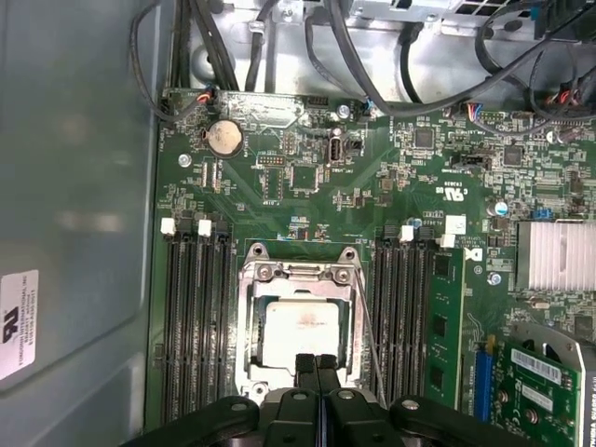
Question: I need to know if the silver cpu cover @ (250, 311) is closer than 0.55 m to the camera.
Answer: yes

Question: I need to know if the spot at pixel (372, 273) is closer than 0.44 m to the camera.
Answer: yes

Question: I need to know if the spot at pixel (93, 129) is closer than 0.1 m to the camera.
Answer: no

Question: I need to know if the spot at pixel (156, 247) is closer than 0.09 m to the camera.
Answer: no

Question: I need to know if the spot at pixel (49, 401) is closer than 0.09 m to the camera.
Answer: no

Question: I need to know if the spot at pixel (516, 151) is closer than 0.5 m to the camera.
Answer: yes

